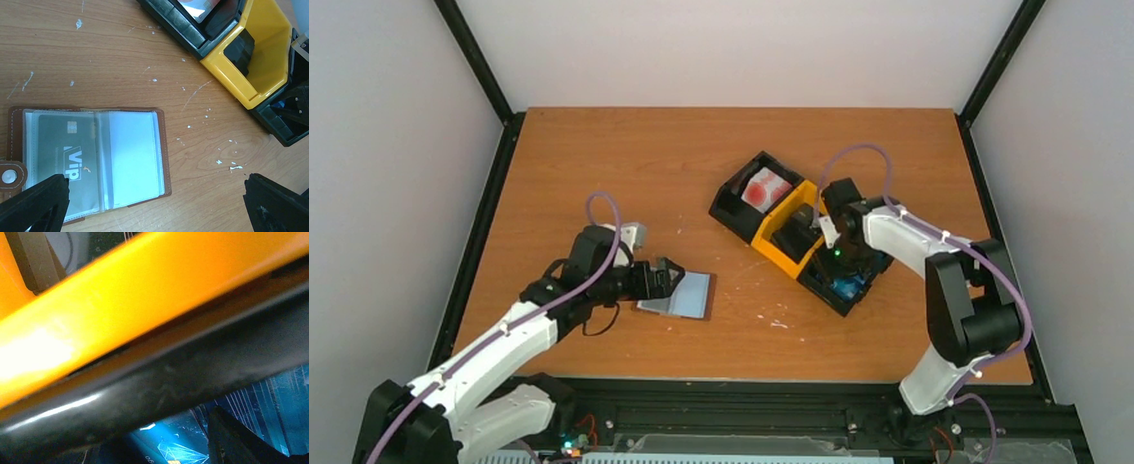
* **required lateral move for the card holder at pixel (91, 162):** left
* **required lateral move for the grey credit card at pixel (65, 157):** left
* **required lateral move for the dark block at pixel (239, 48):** right
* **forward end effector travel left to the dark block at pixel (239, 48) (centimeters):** 29.6
